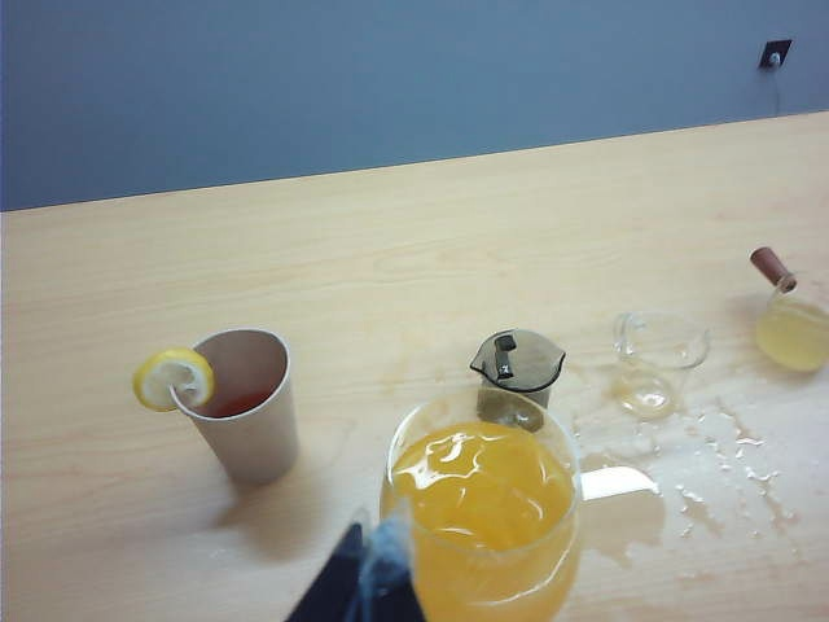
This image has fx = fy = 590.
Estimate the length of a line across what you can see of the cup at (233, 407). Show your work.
Physical span ≈ 10.3 cm
Opposite edges: (226, 331), (240, 479)
Apparent span = sqrt((240 - 226)^2 + (479 - 331)^2) = 149 px
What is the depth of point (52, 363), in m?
0.509
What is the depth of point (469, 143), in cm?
188.0
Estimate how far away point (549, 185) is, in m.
0.691
